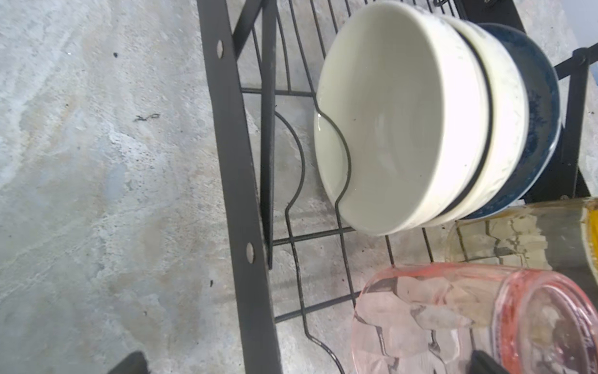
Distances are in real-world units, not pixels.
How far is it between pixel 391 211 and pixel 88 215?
0.510ft

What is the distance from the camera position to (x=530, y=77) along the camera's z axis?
174 mm

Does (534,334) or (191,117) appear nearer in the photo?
(534,334)

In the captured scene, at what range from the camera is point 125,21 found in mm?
208

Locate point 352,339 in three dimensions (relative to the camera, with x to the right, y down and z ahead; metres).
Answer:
(0.032, 0.085, 0.195)

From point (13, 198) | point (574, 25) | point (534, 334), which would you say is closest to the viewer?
point (534, 334)

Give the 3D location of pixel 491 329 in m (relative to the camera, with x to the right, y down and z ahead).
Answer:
(0.073, 0.050, 0.122)

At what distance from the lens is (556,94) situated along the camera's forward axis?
0.164m

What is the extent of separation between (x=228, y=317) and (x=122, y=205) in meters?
0.081

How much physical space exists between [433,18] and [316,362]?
0.606 feet

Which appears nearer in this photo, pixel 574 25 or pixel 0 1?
pixel 0 1

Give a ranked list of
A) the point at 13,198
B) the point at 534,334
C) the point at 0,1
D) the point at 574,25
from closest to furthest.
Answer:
1. the point at 534,334
2. the point at 13,198
3. the point at 0,1
4. the point at 574,25

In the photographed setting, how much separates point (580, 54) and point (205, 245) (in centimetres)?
30.4

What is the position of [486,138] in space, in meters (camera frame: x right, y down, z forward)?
(0.086, -0.021, 0.145)

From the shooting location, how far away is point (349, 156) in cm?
21.6

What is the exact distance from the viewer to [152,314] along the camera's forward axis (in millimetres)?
171

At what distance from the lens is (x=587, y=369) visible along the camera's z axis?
5.00 inches

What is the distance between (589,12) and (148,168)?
0.741 metres

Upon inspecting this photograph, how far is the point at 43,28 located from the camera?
0.187 metres

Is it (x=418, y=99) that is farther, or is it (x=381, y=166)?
(x=381, y=166)

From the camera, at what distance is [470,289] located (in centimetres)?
14.0

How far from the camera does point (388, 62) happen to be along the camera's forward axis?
16.5 centimetres

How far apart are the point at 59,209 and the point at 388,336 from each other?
6.91 inches
